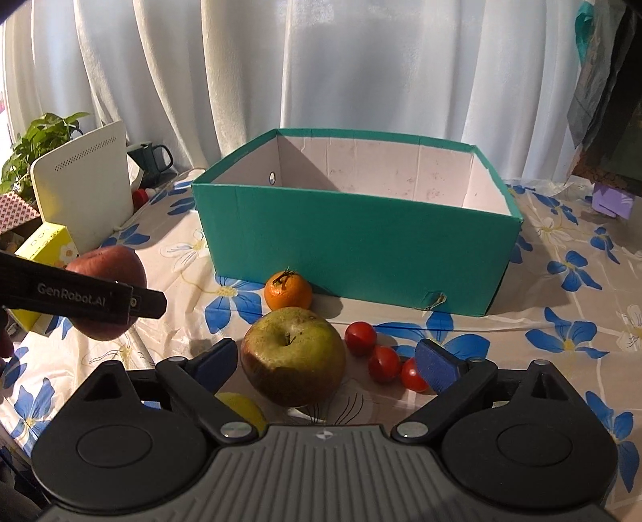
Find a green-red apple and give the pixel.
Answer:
(293, 357)

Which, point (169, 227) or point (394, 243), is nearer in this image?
point (394, 243)

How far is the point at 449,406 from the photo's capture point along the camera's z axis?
6.4cm

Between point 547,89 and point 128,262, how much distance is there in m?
0.667

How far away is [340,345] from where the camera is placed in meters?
0.186

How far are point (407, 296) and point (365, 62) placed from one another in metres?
0.404

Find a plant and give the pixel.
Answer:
[36,141]

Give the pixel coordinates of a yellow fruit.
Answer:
(241, 406)

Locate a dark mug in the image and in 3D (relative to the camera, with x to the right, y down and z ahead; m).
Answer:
[155,159], at (-0.363, -0.239, 0.536)

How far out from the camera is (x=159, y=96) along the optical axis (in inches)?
17.26

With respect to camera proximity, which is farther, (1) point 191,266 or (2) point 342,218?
(1) point 191,266

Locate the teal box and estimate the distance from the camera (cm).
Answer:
(353,245), 24.1 cm

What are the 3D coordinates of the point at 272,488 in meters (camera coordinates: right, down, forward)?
(-0.009, 0.037, 0.040)

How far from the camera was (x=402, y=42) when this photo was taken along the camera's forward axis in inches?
15.14

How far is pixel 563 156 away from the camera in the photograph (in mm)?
451

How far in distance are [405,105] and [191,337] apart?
494 mm

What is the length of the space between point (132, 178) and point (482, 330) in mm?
617

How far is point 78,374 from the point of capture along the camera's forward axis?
20.3 cm

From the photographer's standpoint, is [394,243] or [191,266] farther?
[191,266]

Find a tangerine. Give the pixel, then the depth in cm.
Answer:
[288, 290], 24.6 cm

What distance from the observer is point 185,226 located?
399 mm

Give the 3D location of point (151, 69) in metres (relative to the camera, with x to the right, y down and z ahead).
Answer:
(-0.324, -0.376, 0.395)

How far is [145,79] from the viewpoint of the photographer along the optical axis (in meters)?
0.448
